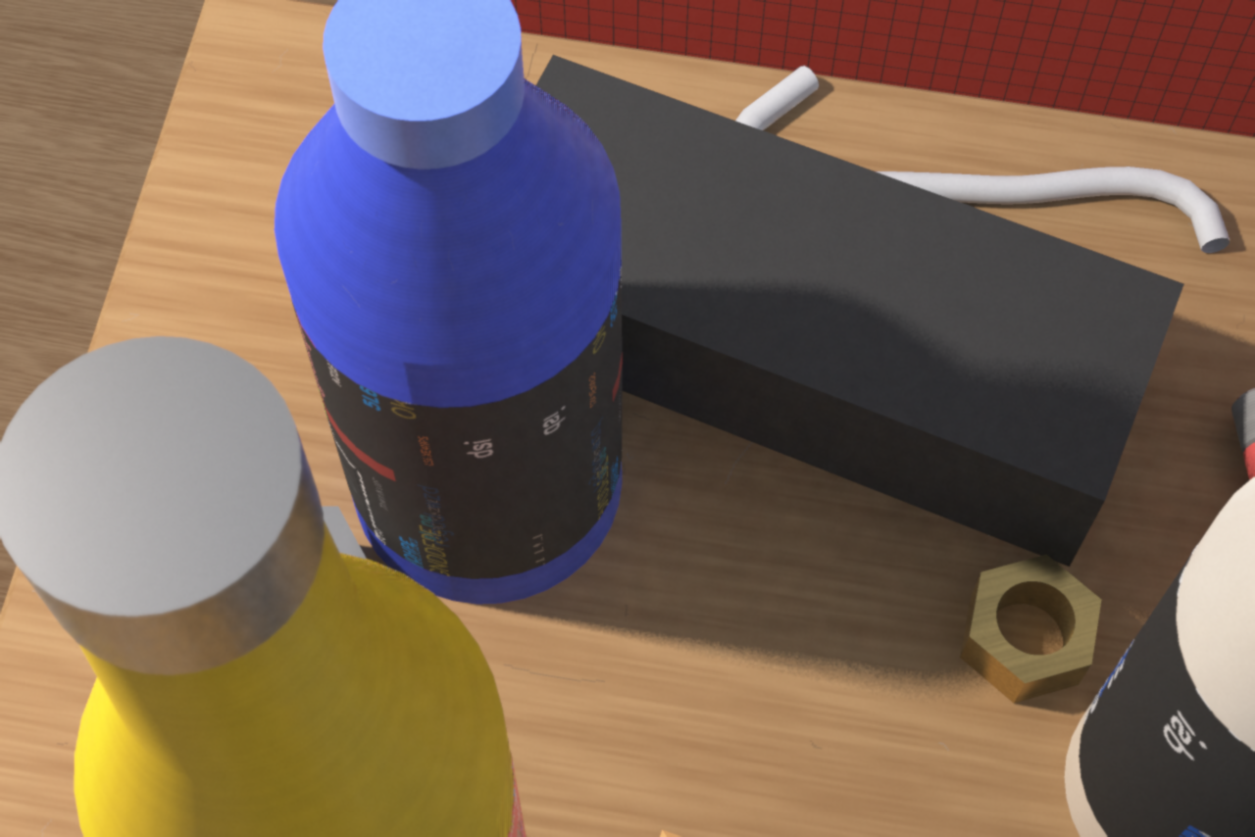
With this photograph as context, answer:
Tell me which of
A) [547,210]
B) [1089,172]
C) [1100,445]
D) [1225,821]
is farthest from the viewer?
[1089,172]

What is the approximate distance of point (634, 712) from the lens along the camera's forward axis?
16.68 inches

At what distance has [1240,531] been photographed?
0.31 m

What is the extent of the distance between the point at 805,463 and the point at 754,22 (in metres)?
0.59

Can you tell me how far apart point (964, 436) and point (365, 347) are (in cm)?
13.9

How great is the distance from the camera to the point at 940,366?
16.52 inches

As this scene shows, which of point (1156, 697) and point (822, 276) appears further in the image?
point (822, 276)

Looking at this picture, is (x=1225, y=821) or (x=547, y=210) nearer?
(x=547, y=210)

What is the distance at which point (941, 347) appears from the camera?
422 mm

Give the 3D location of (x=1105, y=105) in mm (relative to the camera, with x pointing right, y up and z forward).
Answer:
(244, 160, 1017)

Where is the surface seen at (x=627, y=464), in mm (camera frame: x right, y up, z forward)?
(0, -10, 449)

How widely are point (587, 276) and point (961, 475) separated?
121 millimetres

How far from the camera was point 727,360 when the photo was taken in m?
0.42

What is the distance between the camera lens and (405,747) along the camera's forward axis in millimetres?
251

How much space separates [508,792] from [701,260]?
0.17m

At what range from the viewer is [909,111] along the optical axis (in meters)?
0.49

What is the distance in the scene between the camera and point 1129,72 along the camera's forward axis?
990mm
